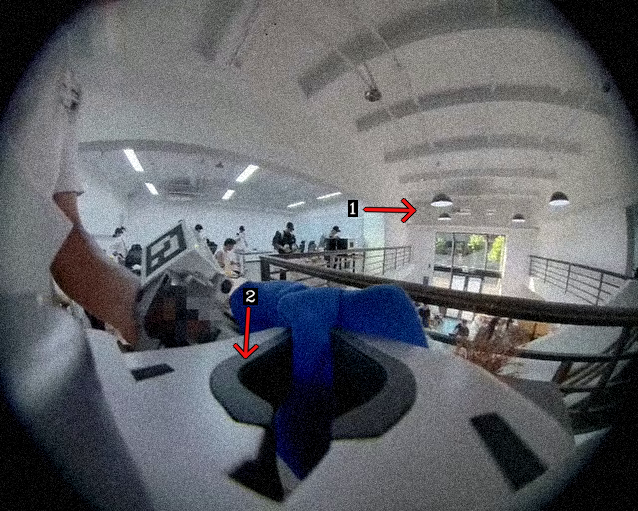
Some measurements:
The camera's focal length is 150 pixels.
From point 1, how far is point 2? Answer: 23.9 feet
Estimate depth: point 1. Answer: 18.8 feet
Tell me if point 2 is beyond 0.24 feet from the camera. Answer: No
